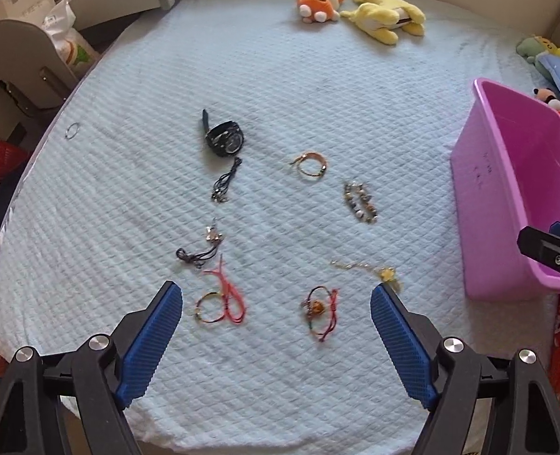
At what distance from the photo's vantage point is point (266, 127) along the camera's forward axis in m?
0.531

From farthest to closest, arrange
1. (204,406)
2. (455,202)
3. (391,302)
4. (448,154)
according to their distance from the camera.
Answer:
1. (448,154)
2. (455,202)
3. (204,406)
4. (391,302)

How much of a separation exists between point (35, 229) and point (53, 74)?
59.4 centimetres

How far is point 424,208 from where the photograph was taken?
45.6cm

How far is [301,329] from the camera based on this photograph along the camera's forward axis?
1.270ft

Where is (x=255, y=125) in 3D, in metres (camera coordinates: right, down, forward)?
(-0.047, -0.199, 0.535)

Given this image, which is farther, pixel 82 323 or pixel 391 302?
pixel 82 323

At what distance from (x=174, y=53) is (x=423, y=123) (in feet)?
2.235

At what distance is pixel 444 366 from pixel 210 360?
0.366 meters

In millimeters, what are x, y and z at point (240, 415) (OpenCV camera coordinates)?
(-54, 267, 338)

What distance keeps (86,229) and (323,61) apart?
0.654 m

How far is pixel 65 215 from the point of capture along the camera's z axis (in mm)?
474

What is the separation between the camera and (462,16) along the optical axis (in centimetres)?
77.0

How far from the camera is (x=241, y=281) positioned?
0.416 metres

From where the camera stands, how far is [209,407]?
0.343 metres

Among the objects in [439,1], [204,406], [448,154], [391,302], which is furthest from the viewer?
[439,1]

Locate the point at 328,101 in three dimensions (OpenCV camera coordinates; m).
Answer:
(0.103, -0.265, 0.559)

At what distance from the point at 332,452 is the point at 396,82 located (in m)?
0.749

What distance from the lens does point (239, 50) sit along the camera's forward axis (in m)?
0.647

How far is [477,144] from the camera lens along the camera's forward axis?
0.368 m

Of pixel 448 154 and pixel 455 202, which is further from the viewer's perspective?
pixel 448 154

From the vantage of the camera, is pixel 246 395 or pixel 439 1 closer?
pixel 246 395

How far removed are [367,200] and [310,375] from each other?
0.292m
